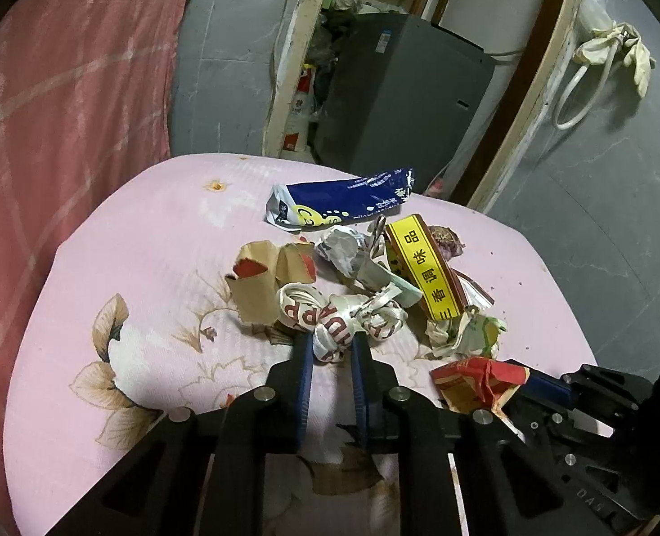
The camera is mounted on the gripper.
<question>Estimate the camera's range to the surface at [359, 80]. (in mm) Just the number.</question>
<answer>913</answer>
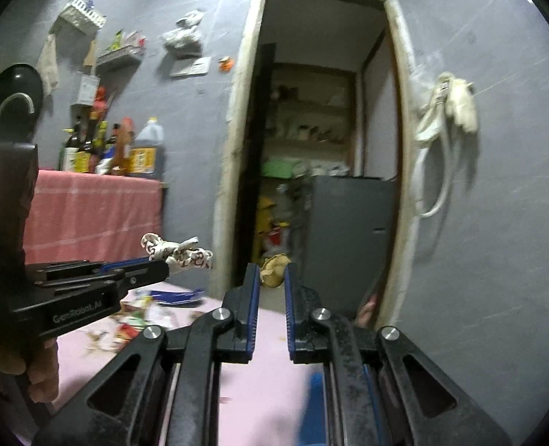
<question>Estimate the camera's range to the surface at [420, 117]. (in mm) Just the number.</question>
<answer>668</answer>
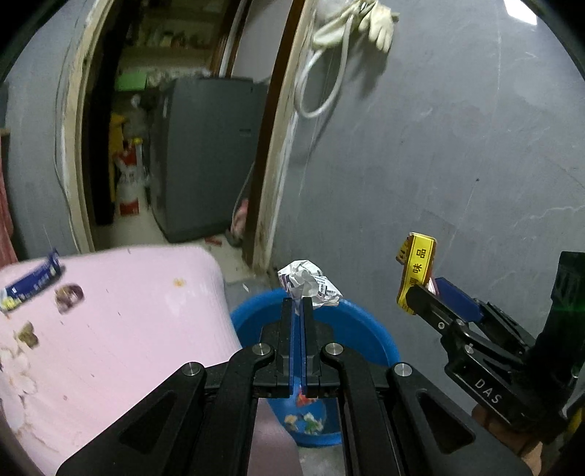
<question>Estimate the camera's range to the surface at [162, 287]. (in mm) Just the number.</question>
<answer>202</answer>
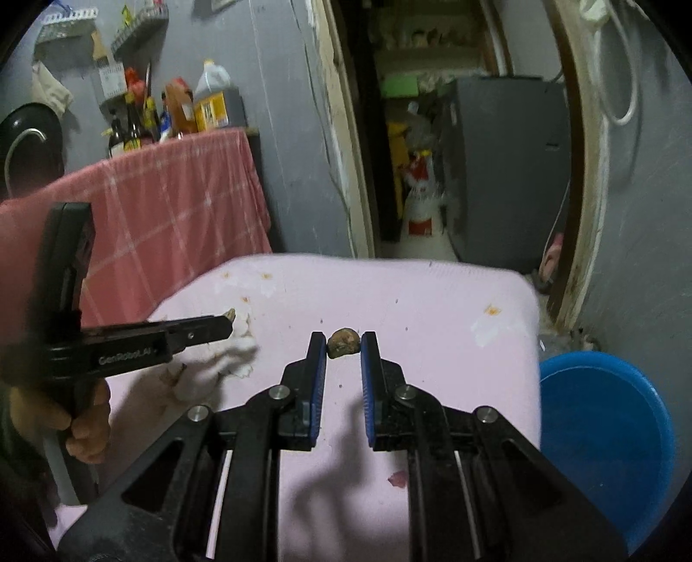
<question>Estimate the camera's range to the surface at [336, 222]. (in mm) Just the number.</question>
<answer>715</answer>
